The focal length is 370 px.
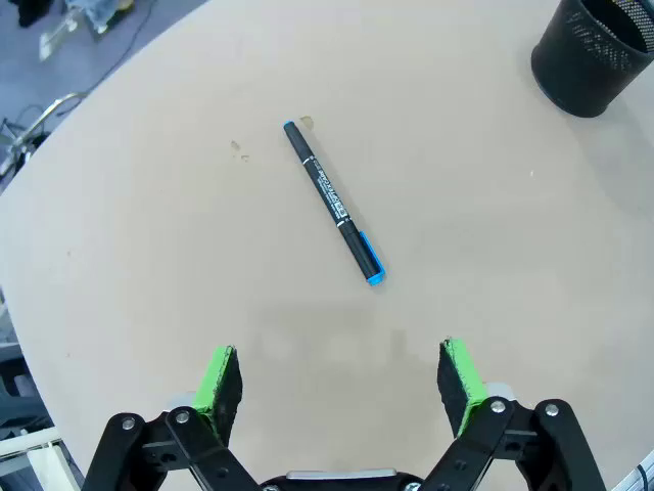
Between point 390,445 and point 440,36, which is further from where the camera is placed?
point 440,36

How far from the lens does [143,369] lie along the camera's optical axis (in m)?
0.262

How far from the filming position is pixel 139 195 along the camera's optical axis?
0.914 ft

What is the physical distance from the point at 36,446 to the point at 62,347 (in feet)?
2.657

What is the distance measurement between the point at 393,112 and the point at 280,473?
0.279 metres

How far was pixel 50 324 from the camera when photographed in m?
0.281

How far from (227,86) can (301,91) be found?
6.5 centimetres

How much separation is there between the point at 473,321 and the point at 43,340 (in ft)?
1.256

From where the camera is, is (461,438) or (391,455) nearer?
(461,438)

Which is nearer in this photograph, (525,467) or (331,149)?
(525,467)

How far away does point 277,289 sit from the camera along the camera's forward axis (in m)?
0.254

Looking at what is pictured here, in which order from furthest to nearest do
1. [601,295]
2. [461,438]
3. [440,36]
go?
1. [440,36]
2. [601,295]
3. [461,438]

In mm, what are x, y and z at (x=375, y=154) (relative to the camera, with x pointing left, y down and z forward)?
(-35, -68, 255)

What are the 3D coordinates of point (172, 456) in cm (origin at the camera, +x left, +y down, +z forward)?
(4.5, 6.0, 9.0)

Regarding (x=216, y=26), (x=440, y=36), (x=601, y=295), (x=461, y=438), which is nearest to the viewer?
(x=461, y=438)

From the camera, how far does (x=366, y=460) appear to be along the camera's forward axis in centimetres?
23.2

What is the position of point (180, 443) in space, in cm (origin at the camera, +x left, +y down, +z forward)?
(3.9, 5.2, 8.5)

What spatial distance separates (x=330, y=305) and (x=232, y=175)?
0.120 m

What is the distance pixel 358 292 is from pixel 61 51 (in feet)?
7.343

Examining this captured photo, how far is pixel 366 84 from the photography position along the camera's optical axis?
0.262m

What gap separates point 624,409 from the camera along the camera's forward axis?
20.5 centimetres

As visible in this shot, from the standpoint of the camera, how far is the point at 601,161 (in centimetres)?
22.9

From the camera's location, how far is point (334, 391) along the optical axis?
0.241m
